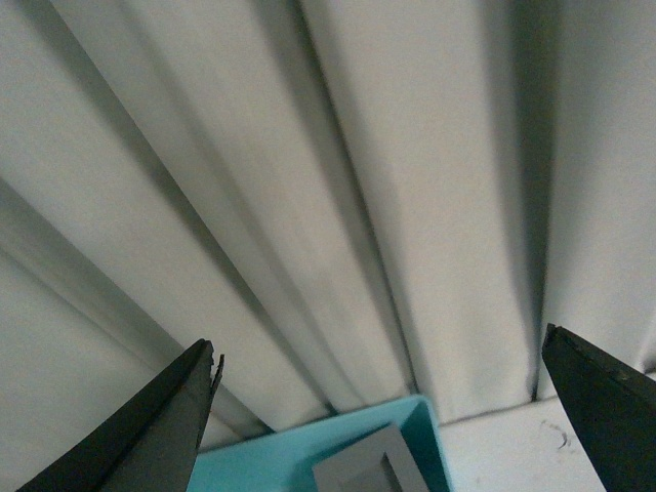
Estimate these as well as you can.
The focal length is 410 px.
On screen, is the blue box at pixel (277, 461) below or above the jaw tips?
below
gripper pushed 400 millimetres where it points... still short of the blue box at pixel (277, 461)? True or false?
false
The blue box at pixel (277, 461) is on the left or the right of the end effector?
left
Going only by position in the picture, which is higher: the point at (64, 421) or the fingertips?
the fingertips
